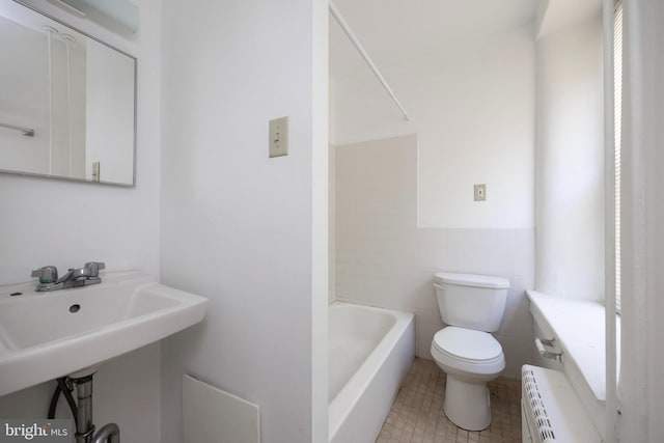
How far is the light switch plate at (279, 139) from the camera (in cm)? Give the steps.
Opposite edges: (278, 117), (278, 156)
Real size ≈ 12.1 cm
Apparent size = 156 - 117 = 39 px
Focal length ≈ 240 px
Depth = focal length * real size / apparent size = 240 * 12.1 / 39 = 74.5 cm
